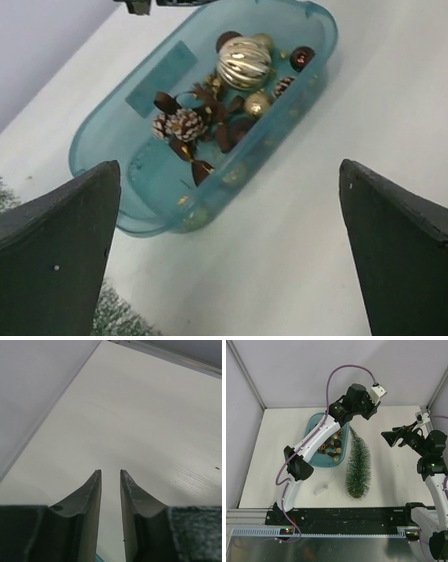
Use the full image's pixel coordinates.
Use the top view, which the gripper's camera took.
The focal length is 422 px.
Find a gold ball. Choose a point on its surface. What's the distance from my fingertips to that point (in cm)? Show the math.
Where the fingertips would meet: at (227, 169), depth ~ 14.9 cm
Gold ball: at (244, 61), depth ~ 56.0 cm
Ahead = object depth - fingertip depth = 56.0 - 14.9 = 41.1 cm
Right of the fingertips ~ 1.9 cm
Down from the fingertips ~ -9.7 cm
Distance = sqrt(ahead**2 + right**2 + down**2) = sqrt(41.1**2 + 1.9**2 + (-9.7)**2) = 42.3 cm
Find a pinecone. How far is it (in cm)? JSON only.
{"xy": [182, 124], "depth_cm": 56.9}
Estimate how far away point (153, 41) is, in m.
0.799
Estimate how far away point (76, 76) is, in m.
0.834
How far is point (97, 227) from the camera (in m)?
0.123
